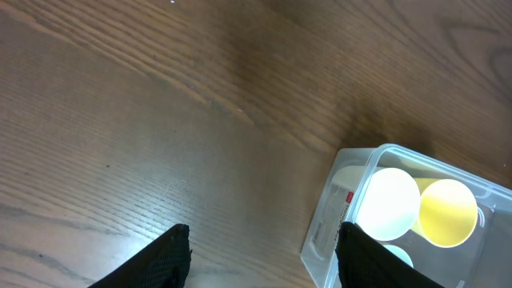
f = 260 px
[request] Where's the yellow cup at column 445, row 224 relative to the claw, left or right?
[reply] right
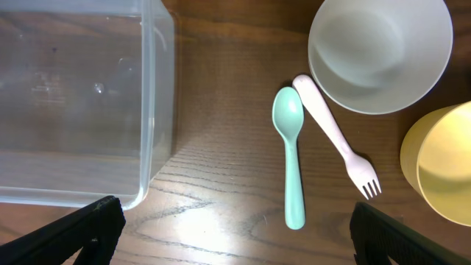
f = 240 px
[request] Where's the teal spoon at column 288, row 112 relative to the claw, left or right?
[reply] right
